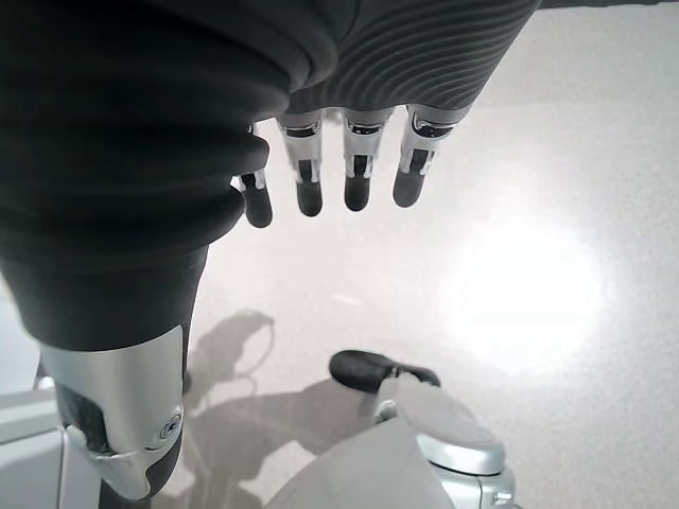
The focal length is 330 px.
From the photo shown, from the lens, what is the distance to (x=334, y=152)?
24.68 inches

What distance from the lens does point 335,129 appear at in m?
0.630

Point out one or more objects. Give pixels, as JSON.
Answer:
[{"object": "floor", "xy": [551, 213]}]

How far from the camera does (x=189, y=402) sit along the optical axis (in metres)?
0.653

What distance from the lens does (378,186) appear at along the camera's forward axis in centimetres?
60.0
